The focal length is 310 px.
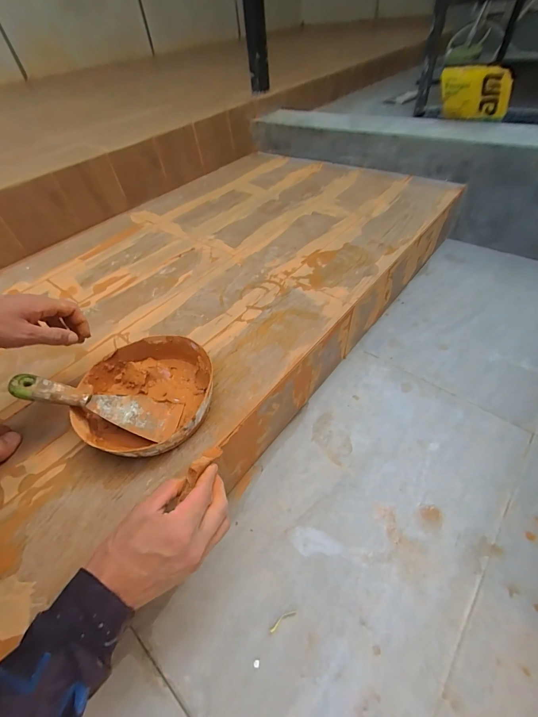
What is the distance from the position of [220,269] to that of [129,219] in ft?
1.361

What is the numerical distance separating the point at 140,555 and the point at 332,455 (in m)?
0.354

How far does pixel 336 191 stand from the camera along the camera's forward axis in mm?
905

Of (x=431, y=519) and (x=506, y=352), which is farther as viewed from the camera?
(x=506, y=352)

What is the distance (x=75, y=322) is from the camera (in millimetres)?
429

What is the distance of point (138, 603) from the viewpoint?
0.265 m

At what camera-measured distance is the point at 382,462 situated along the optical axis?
0.523 meters

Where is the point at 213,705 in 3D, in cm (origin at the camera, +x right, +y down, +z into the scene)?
(-6.4, 40.1, 35.8)

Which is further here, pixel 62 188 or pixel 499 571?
pixel 62 188

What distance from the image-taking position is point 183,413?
1.420 feet

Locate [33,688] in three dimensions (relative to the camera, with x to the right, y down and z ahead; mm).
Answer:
(-159, 222, 208)

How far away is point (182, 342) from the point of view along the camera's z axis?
1.550ft

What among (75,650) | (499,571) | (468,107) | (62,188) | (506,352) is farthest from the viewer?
(468,107)

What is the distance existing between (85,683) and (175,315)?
0.483 metres

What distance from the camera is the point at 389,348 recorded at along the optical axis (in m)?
0.694

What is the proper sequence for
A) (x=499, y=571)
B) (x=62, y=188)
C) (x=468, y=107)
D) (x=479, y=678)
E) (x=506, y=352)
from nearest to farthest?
(x=479, y=678)
(x=499, y=571)
(x=506, y=352)
(x=62, y=188)
(x=468, y=107)

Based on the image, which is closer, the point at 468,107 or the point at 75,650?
the point at 75,650

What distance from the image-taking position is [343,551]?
446 millimetres

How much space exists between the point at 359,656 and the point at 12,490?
1.540 ft

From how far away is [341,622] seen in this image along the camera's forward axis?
0.394m

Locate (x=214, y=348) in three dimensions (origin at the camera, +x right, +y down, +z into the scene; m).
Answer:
(-0.092, -0.017, 0.517)

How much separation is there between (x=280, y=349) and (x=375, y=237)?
15.82 inches

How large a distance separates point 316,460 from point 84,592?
1.207 feet
